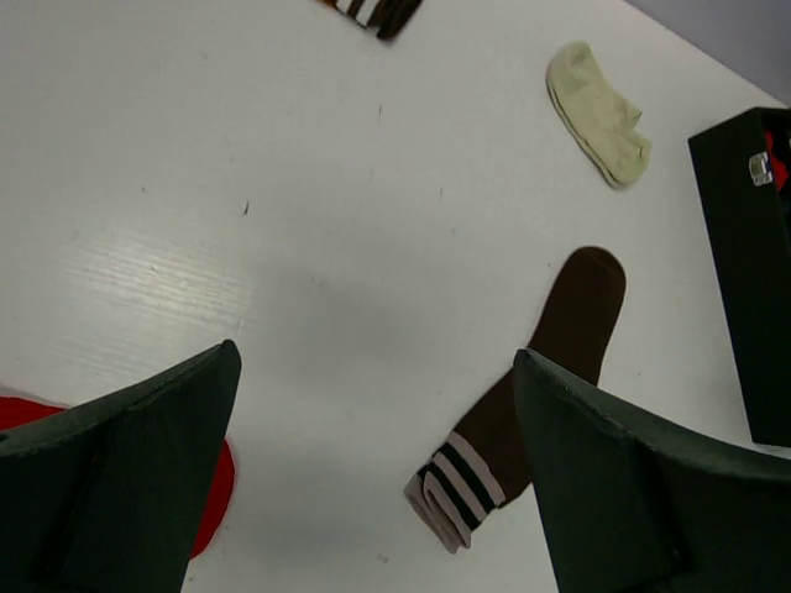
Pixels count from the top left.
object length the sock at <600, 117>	14.6 centimetres
